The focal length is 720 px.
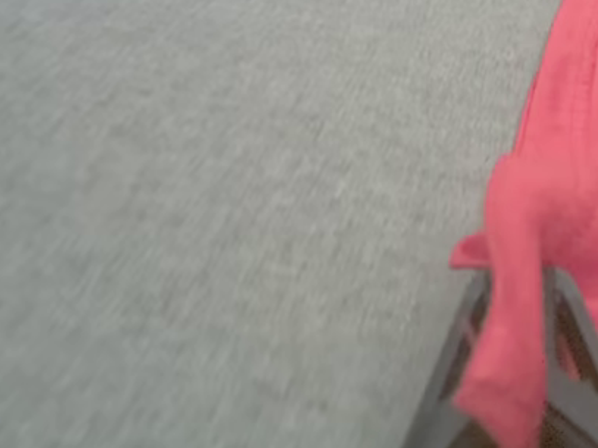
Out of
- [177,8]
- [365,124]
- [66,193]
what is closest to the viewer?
[66,193]

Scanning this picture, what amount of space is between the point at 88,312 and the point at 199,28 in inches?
3.89

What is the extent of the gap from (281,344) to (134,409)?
0.024m

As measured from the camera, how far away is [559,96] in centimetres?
17.5

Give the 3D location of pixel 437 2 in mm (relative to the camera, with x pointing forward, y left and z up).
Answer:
(237, -45, 74)

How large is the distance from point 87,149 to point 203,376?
0.206 feet

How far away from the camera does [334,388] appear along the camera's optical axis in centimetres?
12.3

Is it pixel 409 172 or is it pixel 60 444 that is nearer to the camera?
pixel 60 444

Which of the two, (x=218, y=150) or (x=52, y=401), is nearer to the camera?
(x=52, y=401)

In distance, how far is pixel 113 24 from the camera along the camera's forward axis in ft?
0.671

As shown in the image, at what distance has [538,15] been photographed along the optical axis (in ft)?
0.782

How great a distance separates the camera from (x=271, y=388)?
0.123 metres

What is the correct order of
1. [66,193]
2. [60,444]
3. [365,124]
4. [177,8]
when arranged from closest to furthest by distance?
[60,444] → [66,193] → [365,124] → [177,8]

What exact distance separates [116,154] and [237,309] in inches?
1.92

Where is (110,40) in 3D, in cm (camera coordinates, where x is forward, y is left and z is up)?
(19.8, 4.4, 4.5)

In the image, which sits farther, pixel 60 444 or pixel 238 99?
pixel 238 99

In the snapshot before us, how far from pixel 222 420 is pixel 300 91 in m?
0.093

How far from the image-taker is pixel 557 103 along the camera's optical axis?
6.78 inches

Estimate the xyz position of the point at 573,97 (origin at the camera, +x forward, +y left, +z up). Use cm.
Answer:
(17.5, -6.9, 3.3)

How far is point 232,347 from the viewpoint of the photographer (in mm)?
129

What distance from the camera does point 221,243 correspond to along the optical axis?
0.481 feet

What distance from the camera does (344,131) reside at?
0.175m
